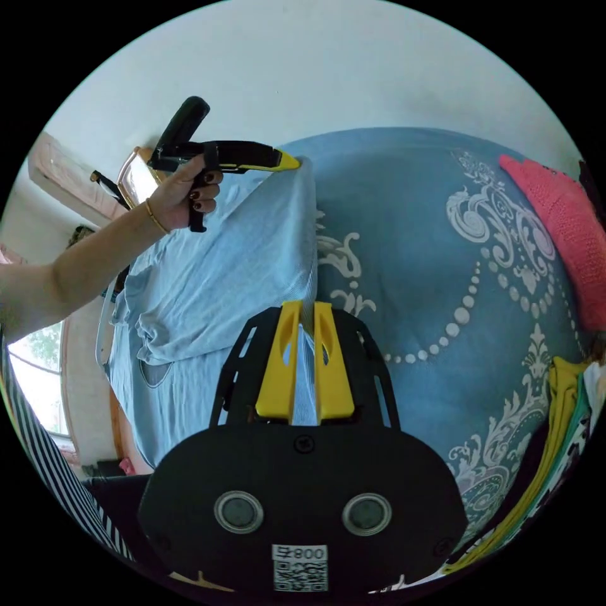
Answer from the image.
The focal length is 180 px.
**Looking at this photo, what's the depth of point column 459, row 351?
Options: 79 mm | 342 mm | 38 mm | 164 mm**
164 mm

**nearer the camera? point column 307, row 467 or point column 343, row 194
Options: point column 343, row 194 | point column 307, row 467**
point column 307, row 467

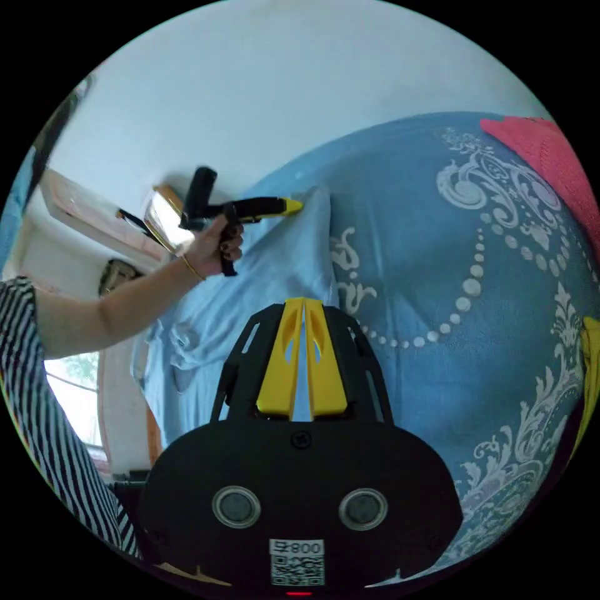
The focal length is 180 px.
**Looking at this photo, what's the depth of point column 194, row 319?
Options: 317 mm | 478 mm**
478 mm

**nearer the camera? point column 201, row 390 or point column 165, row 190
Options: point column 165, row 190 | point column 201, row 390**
point column 201, row 390

